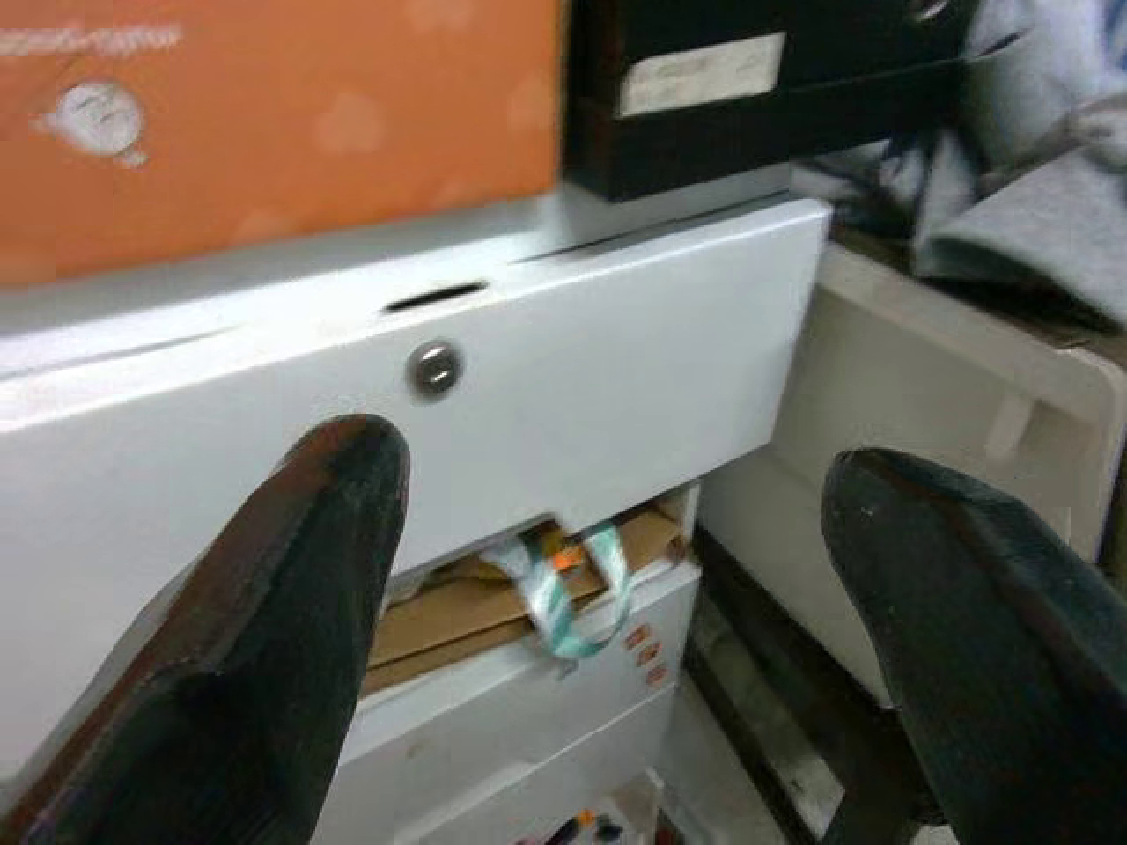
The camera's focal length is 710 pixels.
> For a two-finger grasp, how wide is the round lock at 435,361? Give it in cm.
around 2.0 cm
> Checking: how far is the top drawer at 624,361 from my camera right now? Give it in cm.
around 32.0 cm
